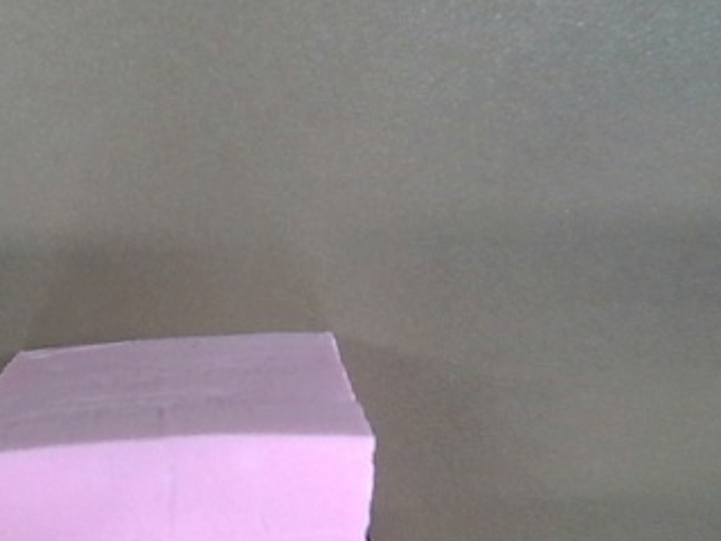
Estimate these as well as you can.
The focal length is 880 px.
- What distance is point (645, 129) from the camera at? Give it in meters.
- ~0.181 m
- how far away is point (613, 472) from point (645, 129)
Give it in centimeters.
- ~7.1 cm
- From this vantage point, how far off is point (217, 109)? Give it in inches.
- ~6.6 in
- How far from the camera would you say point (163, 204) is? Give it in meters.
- ~0.169 m
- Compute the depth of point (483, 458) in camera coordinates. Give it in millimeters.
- ~188 mm
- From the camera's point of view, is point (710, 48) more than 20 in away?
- nope
